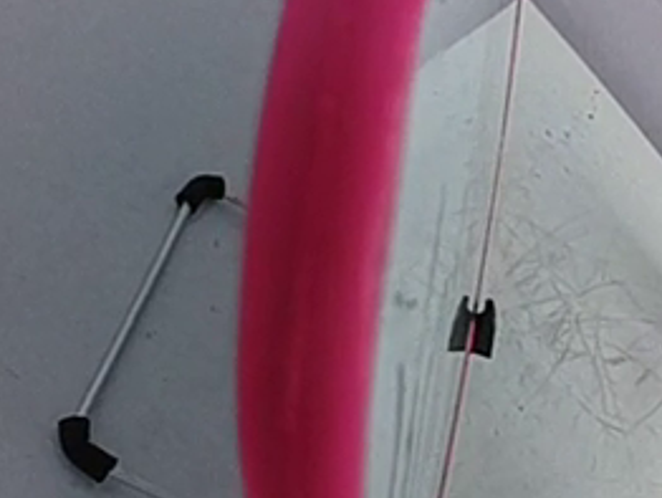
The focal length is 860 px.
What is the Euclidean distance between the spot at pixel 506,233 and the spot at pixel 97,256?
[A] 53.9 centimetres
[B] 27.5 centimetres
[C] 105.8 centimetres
[B]
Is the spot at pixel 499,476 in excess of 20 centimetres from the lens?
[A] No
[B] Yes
[B]
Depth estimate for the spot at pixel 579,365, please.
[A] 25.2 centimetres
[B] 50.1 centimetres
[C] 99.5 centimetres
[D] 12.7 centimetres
[B]
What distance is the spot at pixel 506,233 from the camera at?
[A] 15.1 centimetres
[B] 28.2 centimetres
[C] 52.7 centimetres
[C]
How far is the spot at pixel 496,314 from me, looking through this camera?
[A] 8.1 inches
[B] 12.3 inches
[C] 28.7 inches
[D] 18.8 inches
[D]
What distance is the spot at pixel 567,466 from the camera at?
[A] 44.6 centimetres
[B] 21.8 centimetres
[A]
